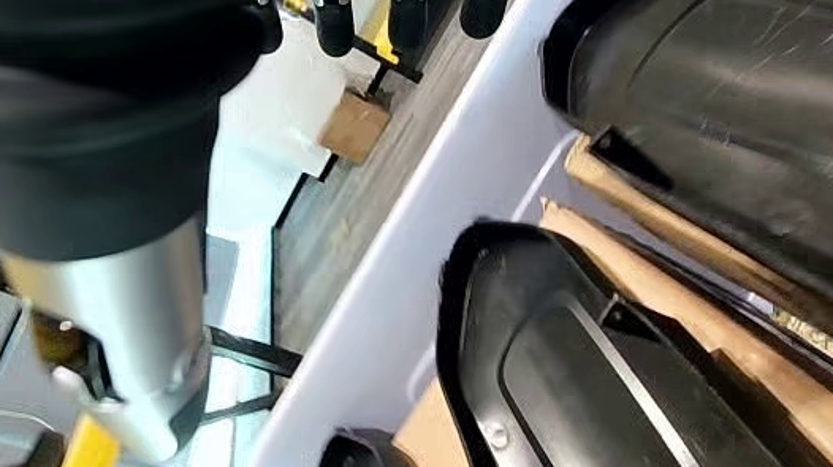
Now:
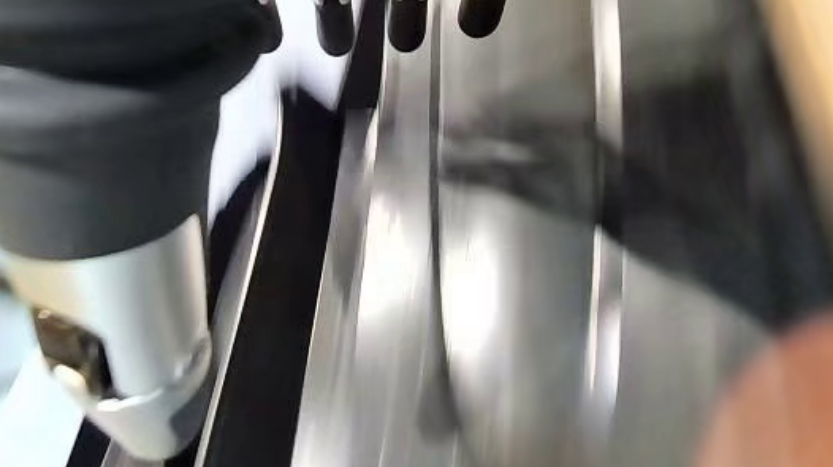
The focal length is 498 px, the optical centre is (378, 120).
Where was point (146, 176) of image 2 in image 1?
on the gripper
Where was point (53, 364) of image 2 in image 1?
on the gripper
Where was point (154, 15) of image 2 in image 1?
on the gripper
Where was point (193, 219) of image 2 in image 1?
on the gripper
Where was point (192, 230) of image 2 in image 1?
on the gripper
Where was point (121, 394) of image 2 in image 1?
on the gripper
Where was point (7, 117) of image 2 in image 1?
on the gripper
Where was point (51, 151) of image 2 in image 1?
on the gripper
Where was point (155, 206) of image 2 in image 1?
on the gripper
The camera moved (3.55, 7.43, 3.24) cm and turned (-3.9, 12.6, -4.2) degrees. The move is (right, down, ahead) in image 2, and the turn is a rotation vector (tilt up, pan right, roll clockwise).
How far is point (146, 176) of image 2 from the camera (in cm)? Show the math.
In image 1: it moves with the camera, so can't triangulate
Depth ≈ 6.2 cm
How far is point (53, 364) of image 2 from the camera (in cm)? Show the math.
In image 1: it moves with the camera, so can't triangulate
Depth ≈ 7.4 cm
